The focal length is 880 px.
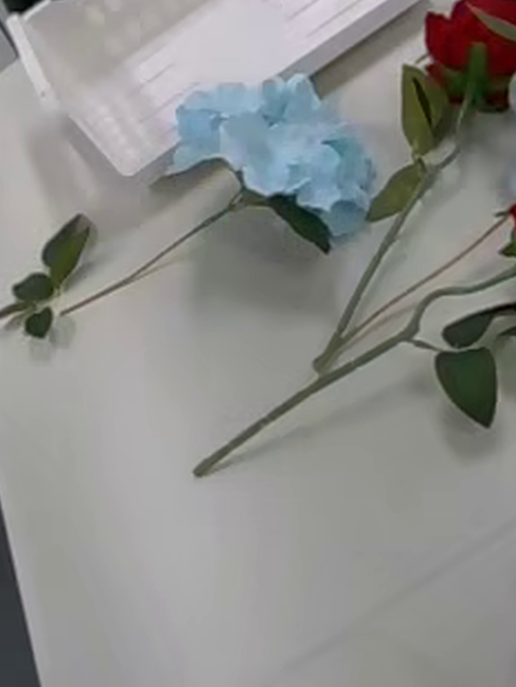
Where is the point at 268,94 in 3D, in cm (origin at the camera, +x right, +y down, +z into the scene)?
(0.7, -18.5, 63.9)

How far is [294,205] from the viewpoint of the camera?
2.007ft

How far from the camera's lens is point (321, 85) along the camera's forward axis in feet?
2.538

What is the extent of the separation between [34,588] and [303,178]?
1.087 ft

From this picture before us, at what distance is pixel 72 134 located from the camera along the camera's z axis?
0.736 meters

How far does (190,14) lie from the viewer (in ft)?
3.068

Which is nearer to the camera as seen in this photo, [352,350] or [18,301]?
[352,350]

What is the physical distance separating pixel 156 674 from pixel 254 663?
0.203 ft

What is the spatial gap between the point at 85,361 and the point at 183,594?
0.751 ft

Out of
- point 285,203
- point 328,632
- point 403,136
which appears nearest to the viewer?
point 328,632

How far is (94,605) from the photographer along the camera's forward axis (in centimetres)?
55.9

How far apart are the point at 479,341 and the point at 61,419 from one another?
31.4cm

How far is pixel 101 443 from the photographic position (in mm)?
637

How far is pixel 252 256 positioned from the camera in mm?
683

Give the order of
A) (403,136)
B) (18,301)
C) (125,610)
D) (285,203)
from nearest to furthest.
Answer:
(125,610) → (285,203) → (403,136) → (18,301)

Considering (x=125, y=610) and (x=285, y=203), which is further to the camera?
(x=285, y=203)

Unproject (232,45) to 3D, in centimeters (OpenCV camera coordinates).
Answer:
(-2.5, -30.2, 86.4)

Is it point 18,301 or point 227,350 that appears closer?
point 227,350

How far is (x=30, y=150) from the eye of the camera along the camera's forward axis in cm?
93.8

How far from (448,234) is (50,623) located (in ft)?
1.210

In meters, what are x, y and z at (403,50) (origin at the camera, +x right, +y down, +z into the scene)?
(0.126, -0.254, 0.752)

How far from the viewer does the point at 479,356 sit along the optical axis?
0.507 meters

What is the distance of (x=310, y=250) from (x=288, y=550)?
234 mm
